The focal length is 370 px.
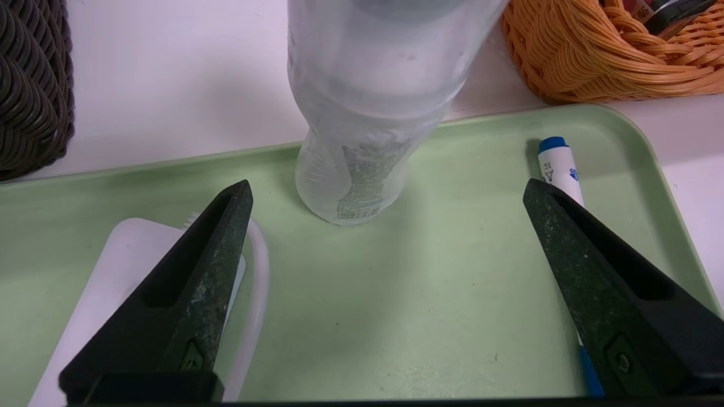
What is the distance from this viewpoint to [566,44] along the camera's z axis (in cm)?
16.3

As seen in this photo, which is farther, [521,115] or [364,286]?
[521,115]

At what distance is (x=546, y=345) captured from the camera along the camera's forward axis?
178mm

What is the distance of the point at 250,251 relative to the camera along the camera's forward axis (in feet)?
0.578

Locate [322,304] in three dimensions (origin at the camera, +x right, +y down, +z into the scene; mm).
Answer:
(-17, 50, 174)

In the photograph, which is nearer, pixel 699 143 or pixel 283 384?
pixel 283 384

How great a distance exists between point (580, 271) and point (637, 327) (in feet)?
0.068

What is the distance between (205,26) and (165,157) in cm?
8.2

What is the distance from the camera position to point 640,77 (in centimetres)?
12.9

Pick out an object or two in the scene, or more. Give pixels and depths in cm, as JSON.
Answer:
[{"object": "upright white bottle", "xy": [367, 113], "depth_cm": 8.1}]

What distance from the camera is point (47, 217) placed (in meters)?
0.172

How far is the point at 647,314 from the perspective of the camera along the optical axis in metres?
0.070

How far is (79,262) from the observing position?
0.556 ft

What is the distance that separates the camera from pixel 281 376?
0.538ft

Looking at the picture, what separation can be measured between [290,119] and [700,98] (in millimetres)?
255

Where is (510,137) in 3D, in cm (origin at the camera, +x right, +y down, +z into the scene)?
(8.6, -3.6, 20.6)

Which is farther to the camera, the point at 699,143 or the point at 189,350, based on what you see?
the point at 699,143

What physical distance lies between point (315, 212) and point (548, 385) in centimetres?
13.9
